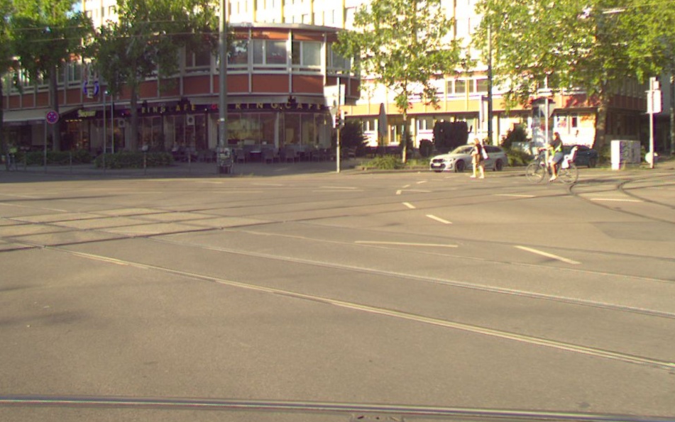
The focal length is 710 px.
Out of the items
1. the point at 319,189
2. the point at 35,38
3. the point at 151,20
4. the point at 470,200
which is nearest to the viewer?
the point at 470,200

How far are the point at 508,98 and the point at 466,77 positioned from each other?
172 inches

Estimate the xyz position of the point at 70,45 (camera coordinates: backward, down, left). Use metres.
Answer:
(-49.61, -11.64, 19.45)

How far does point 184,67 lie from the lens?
41.7 meters

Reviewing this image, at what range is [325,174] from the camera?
13.5 m

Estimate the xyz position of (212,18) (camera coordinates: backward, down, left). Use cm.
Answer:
(-3876, -1053, 707)

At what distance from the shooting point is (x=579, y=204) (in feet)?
30.2

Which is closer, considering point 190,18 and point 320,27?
point 190,18

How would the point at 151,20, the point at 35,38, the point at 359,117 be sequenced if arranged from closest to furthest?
the point at 151,20 < the point at 35,38 < the point at 359,117

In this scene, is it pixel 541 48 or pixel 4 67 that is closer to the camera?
pixel 541 48

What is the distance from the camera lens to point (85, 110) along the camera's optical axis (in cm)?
5318

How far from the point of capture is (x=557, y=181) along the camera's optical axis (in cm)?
1244

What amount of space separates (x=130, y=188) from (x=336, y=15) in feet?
95.9

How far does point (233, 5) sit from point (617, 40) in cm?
2613

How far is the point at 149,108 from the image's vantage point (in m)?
56.6

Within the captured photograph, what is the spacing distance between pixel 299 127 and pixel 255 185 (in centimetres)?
3195

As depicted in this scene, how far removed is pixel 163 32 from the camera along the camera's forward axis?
37410 millimetres

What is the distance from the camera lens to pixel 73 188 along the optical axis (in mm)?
10247

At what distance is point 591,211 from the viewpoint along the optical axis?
8.60m

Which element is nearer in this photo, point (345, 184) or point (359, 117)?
point (345, 184)

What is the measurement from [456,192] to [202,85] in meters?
35.6

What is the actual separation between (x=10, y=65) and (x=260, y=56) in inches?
1065

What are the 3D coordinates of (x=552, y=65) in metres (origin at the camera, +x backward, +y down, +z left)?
(-53.35, -10.59, -16.07)
